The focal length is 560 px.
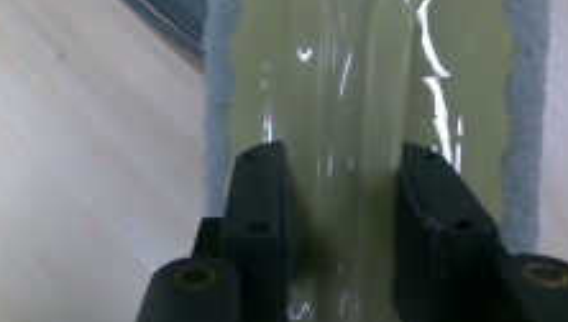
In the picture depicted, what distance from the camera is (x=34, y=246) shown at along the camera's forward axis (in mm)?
267

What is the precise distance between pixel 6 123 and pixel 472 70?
0.727 ft

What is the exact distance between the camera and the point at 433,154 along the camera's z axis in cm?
10.3

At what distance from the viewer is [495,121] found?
12.2cm

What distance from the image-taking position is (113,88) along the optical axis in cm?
25.1

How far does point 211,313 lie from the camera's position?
0.211ft

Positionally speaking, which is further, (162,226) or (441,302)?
(162,226)

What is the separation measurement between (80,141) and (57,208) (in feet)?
0.11

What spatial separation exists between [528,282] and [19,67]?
0.25 m

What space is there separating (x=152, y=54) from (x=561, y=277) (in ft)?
0.69

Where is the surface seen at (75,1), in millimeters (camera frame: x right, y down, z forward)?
(-93, -72, 248)

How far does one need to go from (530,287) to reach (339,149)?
4.1cm

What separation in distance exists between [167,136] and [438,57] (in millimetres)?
157

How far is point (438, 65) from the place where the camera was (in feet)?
0.39

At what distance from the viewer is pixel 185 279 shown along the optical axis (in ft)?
0.24

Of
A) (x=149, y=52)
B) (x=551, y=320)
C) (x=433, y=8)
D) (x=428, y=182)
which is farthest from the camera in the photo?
(x=149, y=52)

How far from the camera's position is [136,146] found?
9.96 inches

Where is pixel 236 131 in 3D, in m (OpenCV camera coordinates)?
(-0.011, -0.007, 0.132)

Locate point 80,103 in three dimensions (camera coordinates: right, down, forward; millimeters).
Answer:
(-93, -26, 254)

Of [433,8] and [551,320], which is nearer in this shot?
[551,320]

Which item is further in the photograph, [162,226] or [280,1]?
[162,226]

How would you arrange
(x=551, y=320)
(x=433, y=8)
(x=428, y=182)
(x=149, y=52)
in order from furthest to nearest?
(x=149, y=52)
(x=433, y=8)
(x=428, y=182)
(x=551, y=320)

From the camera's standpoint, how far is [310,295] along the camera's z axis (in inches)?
4.03
